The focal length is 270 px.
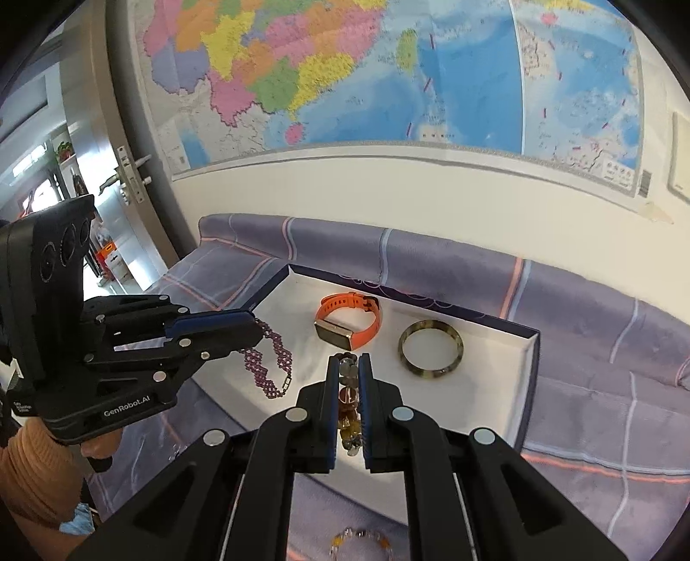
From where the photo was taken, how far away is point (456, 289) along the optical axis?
0.965ft

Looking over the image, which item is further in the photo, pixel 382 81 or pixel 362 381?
pixel 382 81

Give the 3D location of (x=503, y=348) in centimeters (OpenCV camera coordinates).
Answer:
(15.0, 4.7, 21.7)

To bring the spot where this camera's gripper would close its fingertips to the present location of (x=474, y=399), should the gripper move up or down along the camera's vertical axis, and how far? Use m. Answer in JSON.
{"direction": "down", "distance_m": 0.048}

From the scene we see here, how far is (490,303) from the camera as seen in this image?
27.9cm

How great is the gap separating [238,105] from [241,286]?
288mm

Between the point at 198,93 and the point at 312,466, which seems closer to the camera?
the point at 312,466

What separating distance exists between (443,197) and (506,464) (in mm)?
270

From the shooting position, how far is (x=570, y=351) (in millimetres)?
190

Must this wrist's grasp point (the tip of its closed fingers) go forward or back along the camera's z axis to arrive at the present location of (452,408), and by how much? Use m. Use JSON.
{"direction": "forward", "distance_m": 0.063}

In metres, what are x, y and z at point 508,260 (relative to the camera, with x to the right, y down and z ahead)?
(0.176, -0.041, 0.248)

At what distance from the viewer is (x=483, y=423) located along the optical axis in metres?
0.176

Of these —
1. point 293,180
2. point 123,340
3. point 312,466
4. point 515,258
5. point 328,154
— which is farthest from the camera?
point 293,180

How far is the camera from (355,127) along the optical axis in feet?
0.838

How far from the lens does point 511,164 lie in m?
0.194

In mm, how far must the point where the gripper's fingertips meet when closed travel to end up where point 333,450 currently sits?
61

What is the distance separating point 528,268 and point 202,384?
0.376 metres

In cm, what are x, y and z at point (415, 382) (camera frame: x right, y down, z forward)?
(5.9, 7.3, 21.6)

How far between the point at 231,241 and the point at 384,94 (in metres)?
0.415

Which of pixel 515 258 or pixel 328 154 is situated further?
pixel 328 154

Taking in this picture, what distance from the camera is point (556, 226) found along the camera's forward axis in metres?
0.201

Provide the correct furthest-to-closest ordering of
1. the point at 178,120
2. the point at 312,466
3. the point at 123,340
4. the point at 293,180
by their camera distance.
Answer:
the point at 178,120
the point at 293,180
the point at 123,340
the point at 312,466

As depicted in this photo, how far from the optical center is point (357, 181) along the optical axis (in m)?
0.308

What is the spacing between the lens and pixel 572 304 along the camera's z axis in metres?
0.213

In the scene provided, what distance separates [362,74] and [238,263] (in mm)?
330

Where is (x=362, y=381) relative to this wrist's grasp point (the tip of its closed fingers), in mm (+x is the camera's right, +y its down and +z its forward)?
(5, -4, -29)

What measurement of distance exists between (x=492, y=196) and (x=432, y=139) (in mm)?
85
